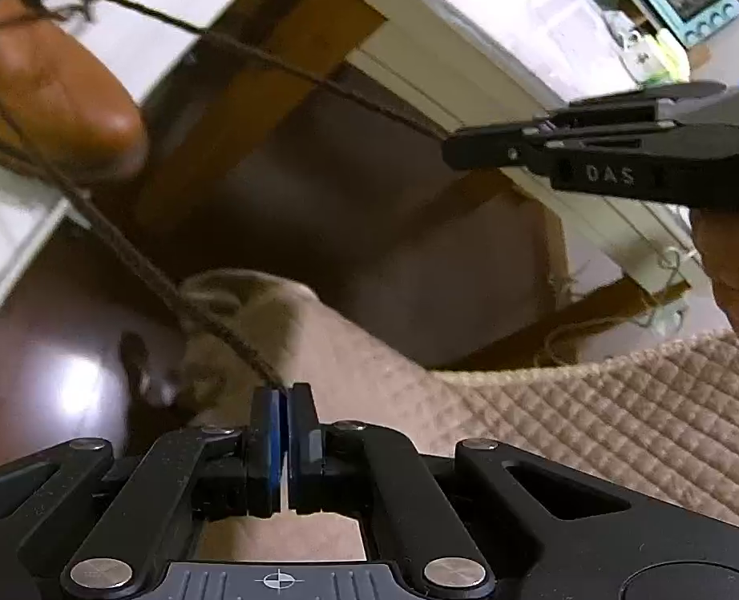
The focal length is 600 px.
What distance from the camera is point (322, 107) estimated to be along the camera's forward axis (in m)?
1.632

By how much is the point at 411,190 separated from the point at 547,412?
1056 mm

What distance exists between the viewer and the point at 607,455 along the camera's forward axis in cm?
74.1

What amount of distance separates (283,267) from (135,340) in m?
0.405

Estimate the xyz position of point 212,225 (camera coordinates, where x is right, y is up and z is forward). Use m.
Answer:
(-0.328, 0.156, 1.237)

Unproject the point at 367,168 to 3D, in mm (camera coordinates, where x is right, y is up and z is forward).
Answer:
(-2, 363, 1655)

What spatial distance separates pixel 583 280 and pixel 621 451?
1.239 m

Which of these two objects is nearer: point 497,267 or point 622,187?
point 622,187

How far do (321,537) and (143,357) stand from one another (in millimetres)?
539

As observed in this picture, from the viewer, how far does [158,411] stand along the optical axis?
1008 millimetres

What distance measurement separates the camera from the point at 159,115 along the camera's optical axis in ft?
4.103

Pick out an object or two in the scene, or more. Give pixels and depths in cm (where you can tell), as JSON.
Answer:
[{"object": "dark brown lace", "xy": [125, 249]}, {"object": "quilted beige cushion", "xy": [596, 406], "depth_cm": 78.6}]

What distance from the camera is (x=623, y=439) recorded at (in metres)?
0.738

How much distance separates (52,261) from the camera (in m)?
0.964

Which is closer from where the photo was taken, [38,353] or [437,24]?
[437,24]

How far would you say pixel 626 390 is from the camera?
77.1 cm

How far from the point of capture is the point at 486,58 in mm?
691

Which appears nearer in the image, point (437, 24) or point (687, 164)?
point (687, 164)
